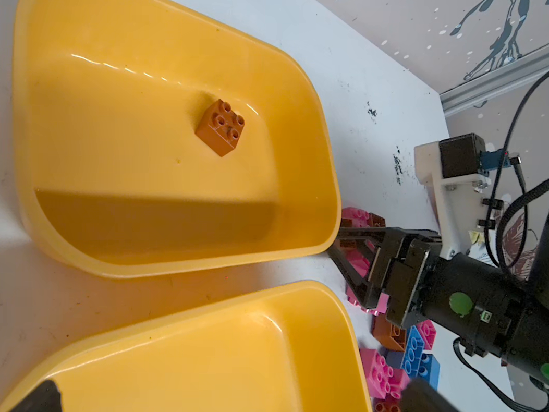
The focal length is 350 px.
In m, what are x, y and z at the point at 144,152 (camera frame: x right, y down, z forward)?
(-0.098, -0.038, 0.251)

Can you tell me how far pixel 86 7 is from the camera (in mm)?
195

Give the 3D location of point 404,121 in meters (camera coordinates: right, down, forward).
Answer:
(0.225, -0.142, 0.654)

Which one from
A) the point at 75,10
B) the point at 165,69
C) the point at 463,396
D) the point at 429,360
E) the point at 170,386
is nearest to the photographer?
the point at 75,10

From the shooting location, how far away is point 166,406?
0.222m

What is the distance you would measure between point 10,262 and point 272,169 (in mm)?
233

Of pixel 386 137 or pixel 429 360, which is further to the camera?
pixel 386 137

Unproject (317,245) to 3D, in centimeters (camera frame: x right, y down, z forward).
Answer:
(3.0, 2.8, 27.3)

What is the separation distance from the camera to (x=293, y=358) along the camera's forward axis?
12.09 inches

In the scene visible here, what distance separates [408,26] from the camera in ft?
2.101

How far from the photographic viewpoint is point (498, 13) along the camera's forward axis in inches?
25.56

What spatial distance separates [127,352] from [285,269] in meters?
0.166

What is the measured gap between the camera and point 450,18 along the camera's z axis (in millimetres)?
643

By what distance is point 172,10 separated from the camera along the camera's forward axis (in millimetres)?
221

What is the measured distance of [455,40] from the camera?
699 millimetres

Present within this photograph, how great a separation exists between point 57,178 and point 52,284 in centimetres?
6.0

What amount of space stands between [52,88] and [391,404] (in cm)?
40.5

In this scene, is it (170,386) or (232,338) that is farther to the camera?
(232,338)

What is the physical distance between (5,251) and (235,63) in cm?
21.1

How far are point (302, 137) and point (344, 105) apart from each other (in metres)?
0.198

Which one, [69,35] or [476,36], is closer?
[69,35]

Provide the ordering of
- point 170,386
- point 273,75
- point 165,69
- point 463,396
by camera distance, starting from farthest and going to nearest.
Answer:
point 463,396, point 273,75, point 165,69, point 170,386

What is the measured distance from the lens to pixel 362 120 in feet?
1.752
